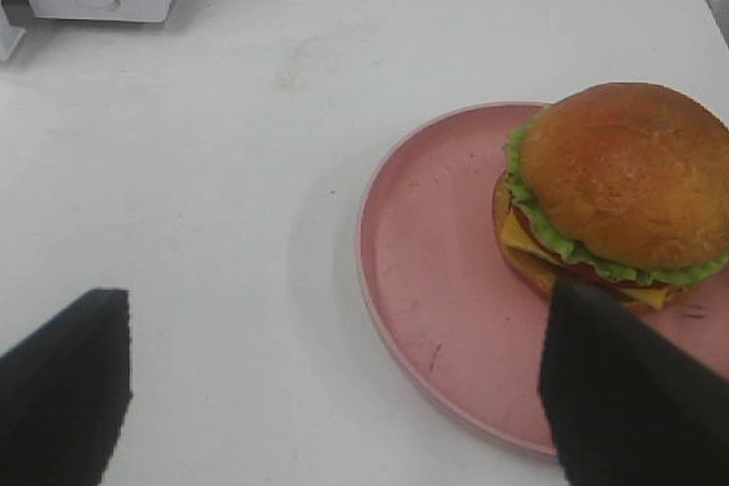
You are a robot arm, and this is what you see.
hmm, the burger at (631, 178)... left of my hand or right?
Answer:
right
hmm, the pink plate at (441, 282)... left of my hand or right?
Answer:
right
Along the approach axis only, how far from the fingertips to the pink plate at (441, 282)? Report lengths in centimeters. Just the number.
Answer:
23.8
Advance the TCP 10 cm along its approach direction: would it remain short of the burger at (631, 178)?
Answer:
Yes
